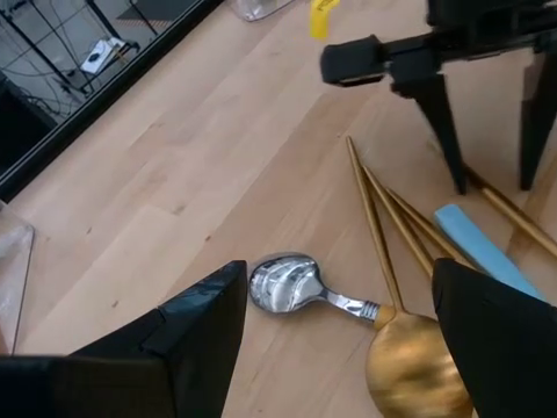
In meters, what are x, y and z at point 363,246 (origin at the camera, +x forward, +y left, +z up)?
(0.230, -0.053, -0.023)

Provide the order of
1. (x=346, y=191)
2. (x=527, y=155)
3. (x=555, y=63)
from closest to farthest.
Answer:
(x=555, y=63), (x=527, y=155), (x=346, y=191)

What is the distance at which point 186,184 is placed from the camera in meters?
0.340

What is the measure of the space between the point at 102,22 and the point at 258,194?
3691 mm

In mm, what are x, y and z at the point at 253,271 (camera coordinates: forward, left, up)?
(246, 16, -40)

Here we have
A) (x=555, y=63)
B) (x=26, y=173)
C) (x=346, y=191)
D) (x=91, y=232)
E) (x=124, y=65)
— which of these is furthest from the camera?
(x=124, y=65)

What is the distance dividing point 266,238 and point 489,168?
0.152 meters

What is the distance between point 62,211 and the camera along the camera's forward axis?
15.40 inches

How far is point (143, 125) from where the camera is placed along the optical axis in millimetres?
440

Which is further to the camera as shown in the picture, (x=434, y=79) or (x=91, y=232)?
(x=91, y=232)

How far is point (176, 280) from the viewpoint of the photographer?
0.273 meters

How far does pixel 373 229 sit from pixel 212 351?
16.7 cm

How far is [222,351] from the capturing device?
8.5cm

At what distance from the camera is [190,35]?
1.845 feet

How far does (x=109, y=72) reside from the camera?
2918mm

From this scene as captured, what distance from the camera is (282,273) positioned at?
226mm

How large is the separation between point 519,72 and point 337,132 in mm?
141

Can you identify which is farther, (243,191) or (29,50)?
(29,50)

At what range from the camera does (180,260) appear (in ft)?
0.932

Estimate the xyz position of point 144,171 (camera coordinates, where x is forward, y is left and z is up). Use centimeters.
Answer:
(37.9, 13.2, 3.7)

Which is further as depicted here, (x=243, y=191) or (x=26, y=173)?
(x=26, y=173)

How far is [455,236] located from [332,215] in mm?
81

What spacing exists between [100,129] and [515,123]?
0.447 metres
